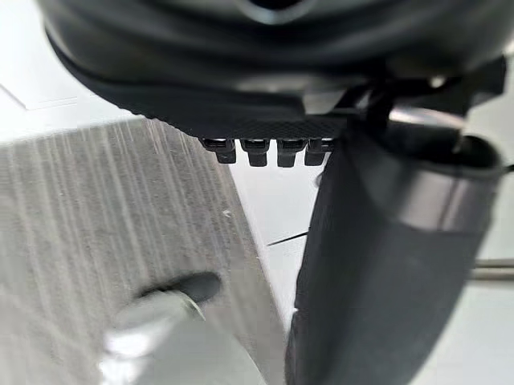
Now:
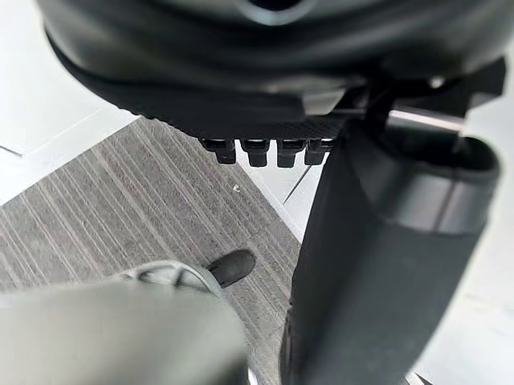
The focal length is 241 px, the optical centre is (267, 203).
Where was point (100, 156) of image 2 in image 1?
[106, 136]
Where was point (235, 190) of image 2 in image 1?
[225, 214]
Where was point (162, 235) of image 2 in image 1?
[138, 235]
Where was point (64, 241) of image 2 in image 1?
[34, 206]
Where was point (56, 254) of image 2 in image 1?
[20, 217]
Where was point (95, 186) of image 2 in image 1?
[89, 164]
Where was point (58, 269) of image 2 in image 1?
[16, 233]
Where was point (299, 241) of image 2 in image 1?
[269, 284]
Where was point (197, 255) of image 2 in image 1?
[165, 266]
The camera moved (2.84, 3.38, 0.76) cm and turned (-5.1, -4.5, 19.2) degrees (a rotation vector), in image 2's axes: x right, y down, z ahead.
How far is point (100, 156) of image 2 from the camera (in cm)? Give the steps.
Same point in image 1: (106, 136)
Lens distortion: small
With the camera's turn undone = (106, 136) rotated by (5.1, 4.5, -19.2) degrees = (113, 169)
Shift in x = 113 - 100 = 13 px
Pixels from centre = 113 - 267 = -154 px
Depth = (focal length * move right - pixels from centre * move ahead) / shift = (241 * 2.84 - (-154) * 0.76) / 13 = (684.44 - (-117.04)) / 13 = 801.48 / 13 = 61.7 cm
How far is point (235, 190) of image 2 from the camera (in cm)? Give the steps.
Same point in image 1: (225, 214)
Lens distortion: small
With the camera's turn undone = (225, 214) rotated by (5.1, 4.5, -19.2) degrees = (246, 203)
Shift in y = 203 - 190 = 13 px
Pixels from centre = 203 - 203 = 0 px
Depth = (focal length * move down - pixels from centre * move ahead) / shift = (241 * 3.38 - 0 * 0.76) / 13 = (814.58 - 0) / 13 = 814.58 / 13 = 62.7 cm
